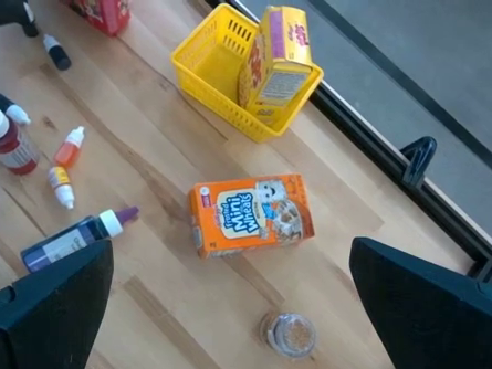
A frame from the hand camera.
1. Which is closer, the yellow box at pixel x=276, y=71 or the yellow basket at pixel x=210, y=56, to the gripper fingertips? Use a full sentence.
Of the yellow box at pixel x=276, y=71 and the yellow basket, the one the claw is nearest to is the yellow box.
2. The gripper needs to line up with the small jar; what side-to-side move does that take? Use a full sentence.
Laterally, the small jar lies away from the gripper tips by 0.065 metres right.
3. Which side would I find the orange box at pixel x=251, y=215 on relative to my fingers, left or right? Use a full sentence.
To line up with the orange box at pixel x=251, y=215, the gripper must shift right.
4. i need the depth for the small jar
Use a full sentence.
The small jar is at a depth of 0.332 metres.
5. What's the depth to the orange box at pixel x=251, y=215? Use a full sentence.
The range from the camera to the orange box at pixel x=251, y=215 is 0.376 metres.
